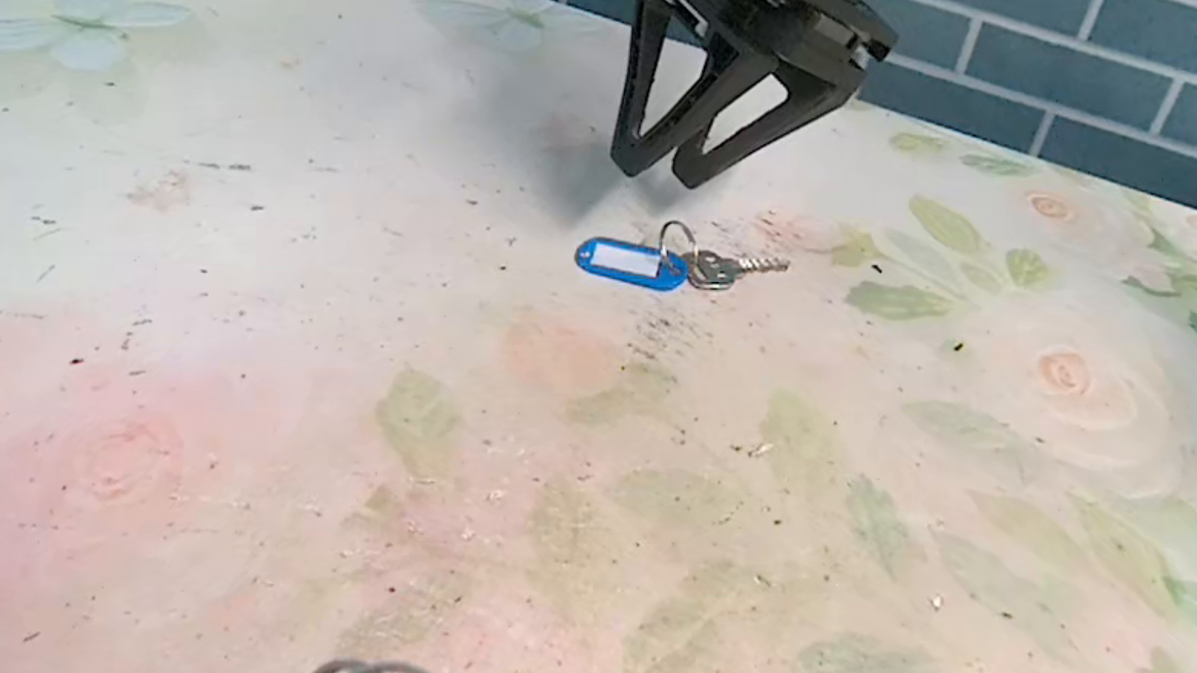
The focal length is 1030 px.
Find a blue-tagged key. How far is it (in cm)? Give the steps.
Position in the image: (630, 264)
Opposite edges: (577, 250), (687, 276)
Apparent span = √((687 - 577)² + (276 - 250)²) = 113 px
Actual span ≈ 4.9 cm
Depth = focal length × actual span / apparent span = 1030 × 4.9 / 113 = 44.7 cm
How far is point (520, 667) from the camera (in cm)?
28.9
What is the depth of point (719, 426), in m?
0.38
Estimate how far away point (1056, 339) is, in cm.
46.5
